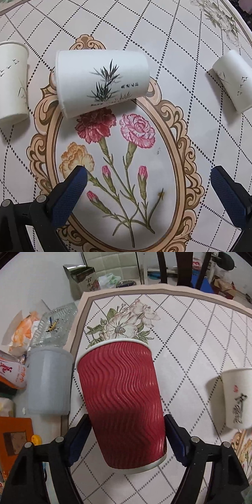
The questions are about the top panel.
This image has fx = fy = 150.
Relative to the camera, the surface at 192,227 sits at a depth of 16.8 centimetres.
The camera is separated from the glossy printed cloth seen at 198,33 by 22.0 centimetres.
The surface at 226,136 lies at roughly 19.5 centimetres from the camera.
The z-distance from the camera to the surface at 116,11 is 20.5 centimetres.
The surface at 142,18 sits 20.9 centimetres from the camera.
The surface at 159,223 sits 16.6 centimetres from the camera.
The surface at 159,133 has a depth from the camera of 18.3 centimetres.
